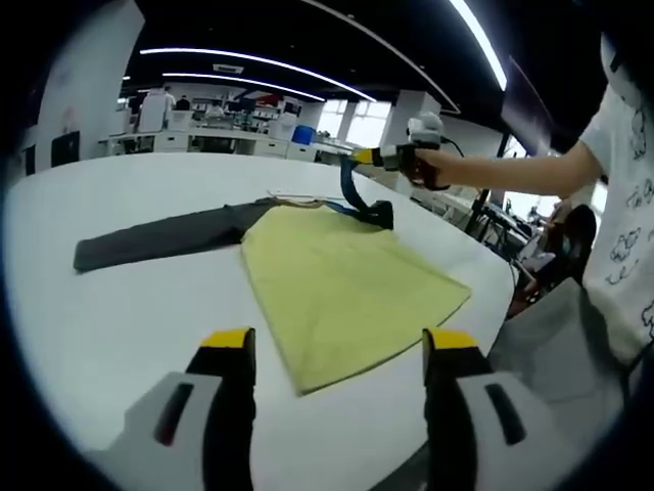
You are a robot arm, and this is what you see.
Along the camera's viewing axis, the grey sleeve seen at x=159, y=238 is 0.25 metres out.
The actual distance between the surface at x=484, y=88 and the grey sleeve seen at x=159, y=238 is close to 4.71 metres.
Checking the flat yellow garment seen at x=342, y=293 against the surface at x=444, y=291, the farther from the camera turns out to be the surface at x=444, y=291.
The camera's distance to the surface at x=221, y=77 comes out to 4.20 metres.
